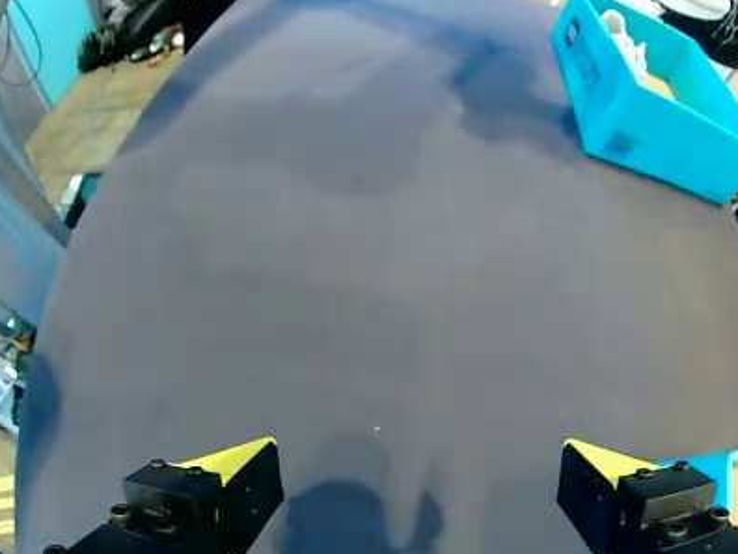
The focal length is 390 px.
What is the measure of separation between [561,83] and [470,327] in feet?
1.578

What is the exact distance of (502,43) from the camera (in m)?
0.588

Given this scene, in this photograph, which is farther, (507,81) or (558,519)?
(507,81)

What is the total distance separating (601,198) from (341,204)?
1.070 feet

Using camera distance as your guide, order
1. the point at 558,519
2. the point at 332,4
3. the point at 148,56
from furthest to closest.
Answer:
the point at 148,56
the point at 332,4
the point at 558,519

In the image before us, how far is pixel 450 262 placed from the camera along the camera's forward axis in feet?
1.258

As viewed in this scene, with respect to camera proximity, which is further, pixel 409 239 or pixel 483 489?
pixel 409 239

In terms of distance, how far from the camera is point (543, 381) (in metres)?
0.332

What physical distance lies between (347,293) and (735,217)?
0.671 meters

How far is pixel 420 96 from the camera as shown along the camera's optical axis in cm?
49.7

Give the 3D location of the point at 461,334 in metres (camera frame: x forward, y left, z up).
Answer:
(0.351, -0.084, -0.053)

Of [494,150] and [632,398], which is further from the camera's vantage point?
[494,150]

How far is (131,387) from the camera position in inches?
12.46

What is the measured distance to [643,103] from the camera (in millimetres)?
364

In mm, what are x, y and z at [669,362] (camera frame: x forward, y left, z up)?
(340, -337, -93)

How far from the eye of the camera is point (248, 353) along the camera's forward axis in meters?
0.337

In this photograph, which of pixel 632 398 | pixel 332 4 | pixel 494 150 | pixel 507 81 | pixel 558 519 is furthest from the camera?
pixel 332 4

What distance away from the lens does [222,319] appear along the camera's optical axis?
35.0cm

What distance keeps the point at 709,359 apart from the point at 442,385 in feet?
1.160

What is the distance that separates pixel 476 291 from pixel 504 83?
0.368 m

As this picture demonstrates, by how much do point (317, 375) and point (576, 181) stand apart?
1.282 feet

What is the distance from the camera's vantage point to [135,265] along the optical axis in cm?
37.2

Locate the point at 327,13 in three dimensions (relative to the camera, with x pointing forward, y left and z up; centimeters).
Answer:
(60.6, 9.4, 48.5)
